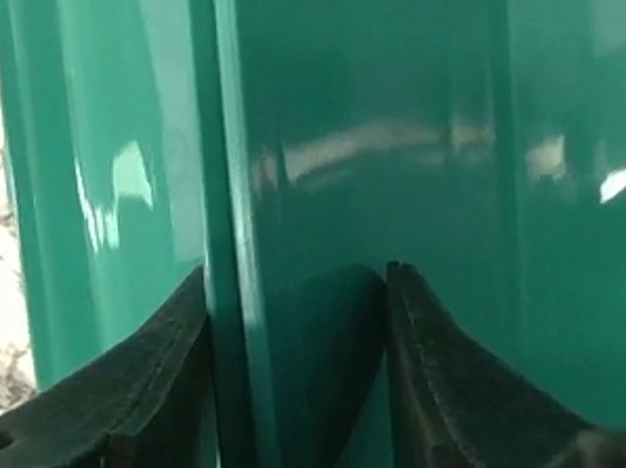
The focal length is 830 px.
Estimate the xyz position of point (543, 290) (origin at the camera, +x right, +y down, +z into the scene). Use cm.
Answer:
(5.4, 1.3, 19.1)

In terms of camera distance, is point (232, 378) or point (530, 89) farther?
point (530, 89)

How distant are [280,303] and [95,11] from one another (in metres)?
0.148

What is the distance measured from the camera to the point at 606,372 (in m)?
0.186

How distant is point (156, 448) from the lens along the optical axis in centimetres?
8.7

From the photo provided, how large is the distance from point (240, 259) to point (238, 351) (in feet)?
0.045

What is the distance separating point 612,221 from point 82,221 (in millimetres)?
159

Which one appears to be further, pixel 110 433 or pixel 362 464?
pixel 362 464

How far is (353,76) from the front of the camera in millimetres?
150

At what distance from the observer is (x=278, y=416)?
0.118 meters

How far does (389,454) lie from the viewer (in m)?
0.145

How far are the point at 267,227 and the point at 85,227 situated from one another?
154 millimetres

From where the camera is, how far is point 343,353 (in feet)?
0.453

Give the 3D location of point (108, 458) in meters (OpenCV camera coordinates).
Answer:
(-0.018, 0.019, 0.073)

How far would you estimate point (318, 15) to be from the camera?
5.54 inches

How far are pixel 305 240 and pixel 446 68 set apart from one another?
0.063 meters

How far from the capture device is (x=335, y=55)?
0.145 m

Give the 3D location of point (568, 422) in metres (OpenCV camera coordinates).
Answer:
(0.025, 0.018, 0.080)

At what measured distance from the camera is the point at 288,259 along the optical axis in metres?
0.127

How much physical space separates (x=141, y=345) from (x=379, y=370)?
0.054 meters

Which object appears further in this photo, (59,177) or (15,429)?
(59,177)

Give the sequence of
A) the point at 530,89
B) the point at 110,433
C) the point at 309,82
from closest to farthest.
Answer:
the point at 110,433, the point at 309,82, the point at 530,89

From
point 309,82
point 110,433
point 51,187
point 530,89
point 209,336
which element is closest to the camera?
point 110,433
